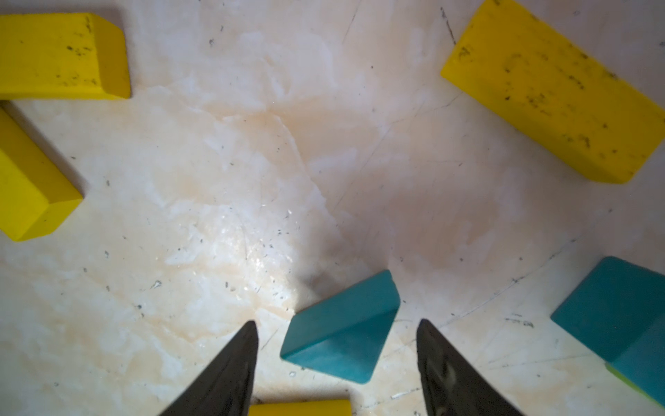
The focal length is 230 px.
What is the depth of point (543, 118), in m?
0.100
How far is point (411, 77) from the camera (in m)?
0.112
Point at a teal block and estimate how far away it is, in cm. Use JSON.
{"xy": [338, 332], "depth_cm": 10.5}
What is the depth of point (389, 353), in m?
0.134
